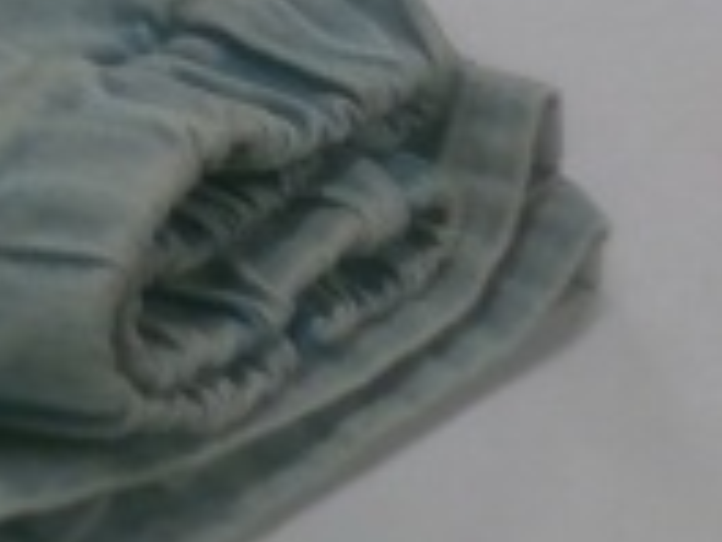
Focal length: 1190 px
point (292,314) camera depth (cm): 21
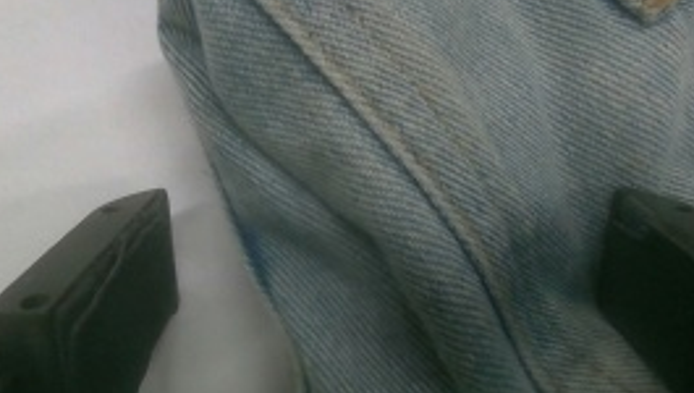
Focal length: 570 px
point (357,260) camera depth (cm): 7
